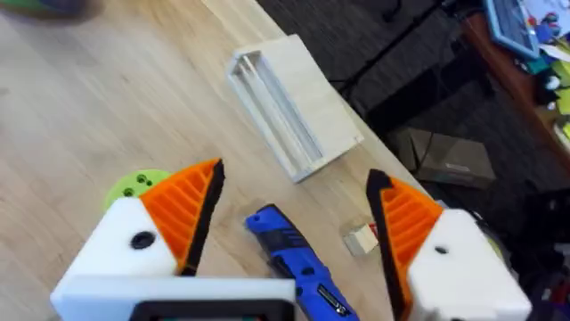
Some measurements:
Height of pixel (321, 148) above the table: 5.2 centimeters
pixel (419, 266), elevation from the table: 31.3 centimeters
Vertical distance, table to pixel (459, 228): 31.3 centimeters
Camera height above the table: 38.3 centimeters
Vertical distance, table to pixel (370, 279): 0.0 centimeters
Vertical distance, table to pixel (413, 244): 30.4 centimeters
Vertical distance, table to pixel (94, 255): 27.8 centimeters
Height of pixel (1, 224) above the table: 0.0 centimeters
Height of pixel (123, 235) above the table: 27.6 centimeters
